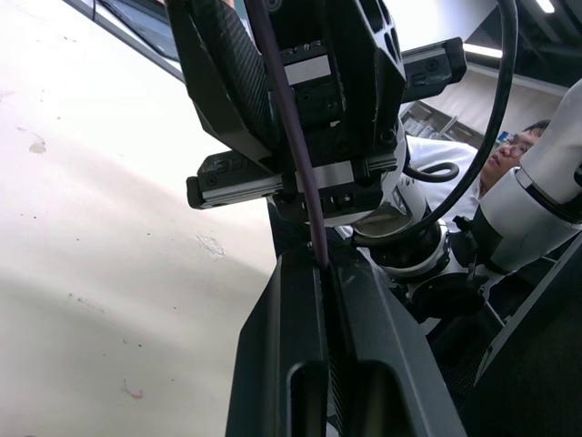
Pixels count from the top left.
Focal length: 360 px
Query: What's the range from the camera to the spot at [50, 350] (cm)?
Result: About 15.3 centimetres
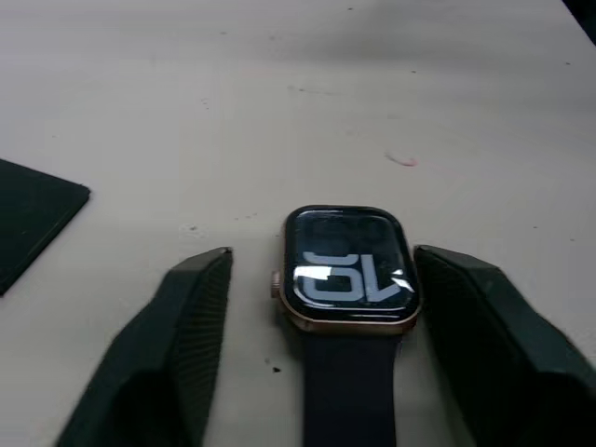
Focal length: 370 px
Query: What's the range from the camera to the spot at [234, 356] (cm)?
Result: About 9.0 centimetres
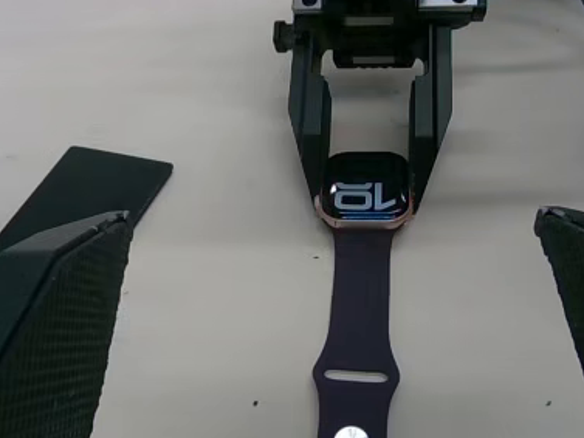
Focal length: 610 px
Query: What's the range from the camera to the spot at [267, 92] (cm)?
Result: About 30.7 centimetres
